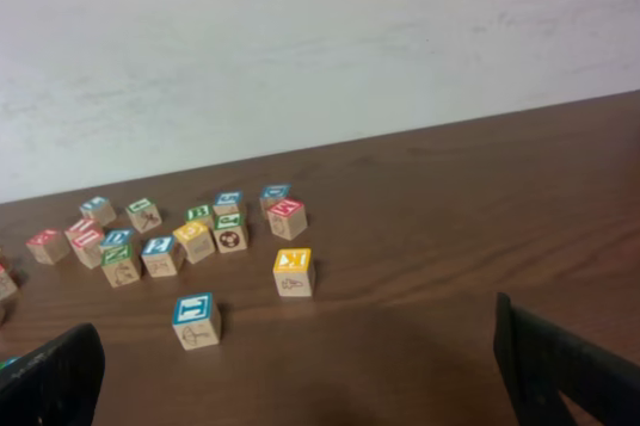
Measured side to side, is the yellow block at pixel (294, 272) larger than 0.05 m? (Y/N)
N.

Along the viewing direction, how far away is the blue block at pixel (196, 314) in metres?
Approximately 0.305 m.

Find the distance between the yellow block at pixel (294, 272) and the blue block at pixel (196, 314). Give it in metres.
Approximately 0.087 m.

